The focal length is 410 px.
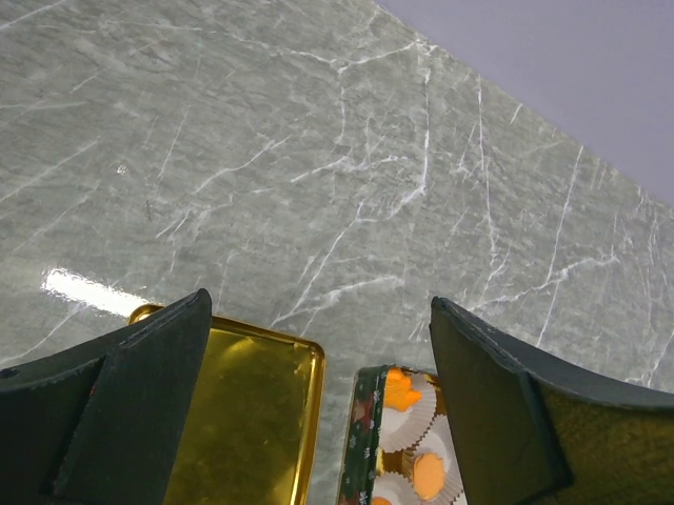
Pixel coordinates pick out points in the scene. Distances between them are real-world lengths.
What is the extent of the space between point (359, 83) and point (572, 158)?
1.360 feet

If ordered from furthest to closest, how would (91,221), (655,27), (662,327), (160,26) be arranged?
1. (662,327)
2. (655,27)
3. (160,26)
4. (91,221)

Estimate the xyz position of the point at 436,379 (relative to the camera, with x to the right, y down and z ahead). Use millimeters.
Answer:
(99, 122, 404)

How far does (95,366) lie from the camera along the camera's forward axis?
8.2cm

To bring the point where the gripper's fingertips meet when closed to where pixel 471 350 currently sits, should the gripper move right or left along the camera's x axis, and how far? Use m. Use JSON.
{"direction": "right", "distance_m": 0.040}

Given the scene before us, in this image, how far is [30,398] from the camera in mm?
63

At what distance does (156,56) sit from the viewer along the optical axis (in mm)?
416

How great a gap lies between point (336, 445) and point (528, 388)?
345mm

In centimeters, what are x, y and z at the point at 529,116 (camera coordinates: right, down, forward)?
(32.1, -23.0, 67.7)

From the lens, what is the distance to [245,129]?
0.437 metres

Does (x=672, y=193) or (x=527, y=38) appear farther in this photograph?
(x=672, y=193)

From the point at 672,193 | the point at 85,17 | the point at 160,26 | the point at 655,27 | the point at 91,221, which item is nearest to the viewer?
the point at 91,221

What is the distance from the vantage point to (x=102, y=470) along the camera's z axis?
8.3cm

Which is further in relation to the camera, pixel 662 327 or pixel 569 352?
pixel 662 327

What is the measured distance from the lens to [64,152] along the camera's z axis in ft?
1.158

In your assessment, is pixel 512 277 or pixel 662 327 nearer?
pixel 512 277

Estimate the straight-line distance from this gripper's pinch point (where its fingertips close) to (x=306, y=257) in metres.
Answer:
0.278

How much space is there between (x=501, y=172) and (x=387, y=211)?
0.748 feet

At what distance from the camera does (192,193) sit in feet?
1.287

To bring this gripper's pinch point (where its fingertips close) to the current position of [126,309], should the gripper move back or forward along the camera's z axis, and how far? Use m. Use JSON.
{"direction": "forward", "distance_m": 0.190}

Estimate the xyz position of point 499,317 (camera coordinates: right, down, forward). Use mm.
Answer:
(208, 78, 519)

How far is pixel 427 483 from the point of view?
1.271ft

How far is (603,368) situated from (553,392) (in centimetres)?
63.3

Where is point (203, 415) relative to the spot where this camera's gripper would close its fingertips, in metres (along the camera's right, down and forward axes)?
(-0.104, 0.115, 0.192)

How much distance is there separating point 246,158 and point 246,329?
7.00 inches

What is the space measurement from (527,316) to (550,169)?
26.6 centimetres

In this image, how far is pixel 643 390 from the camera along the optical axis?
71 millimetres
